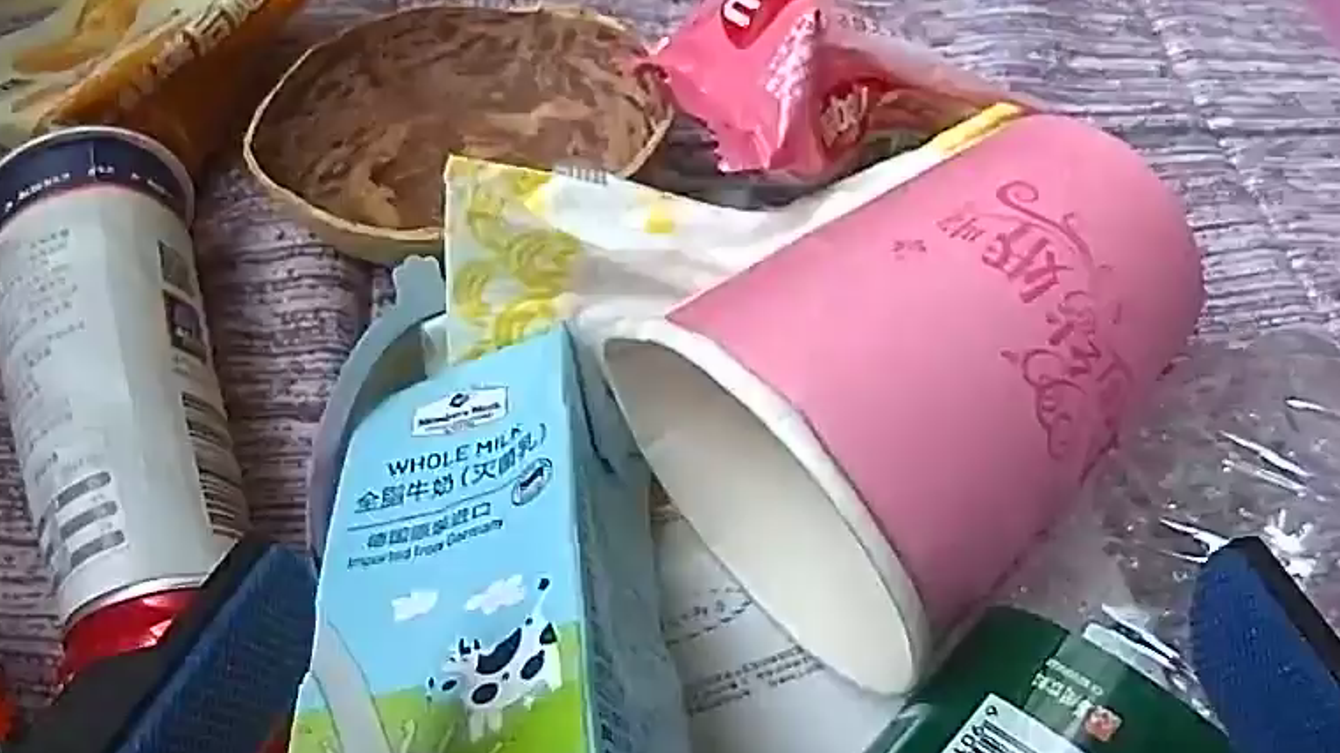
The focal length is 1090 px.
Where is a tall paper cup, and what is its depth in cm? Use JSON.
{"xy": [870, 413], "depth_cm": 14.0}
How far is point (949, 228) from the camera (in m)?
0.163
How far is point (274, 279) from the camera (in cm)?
24.5
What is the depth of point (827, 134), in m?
0.215
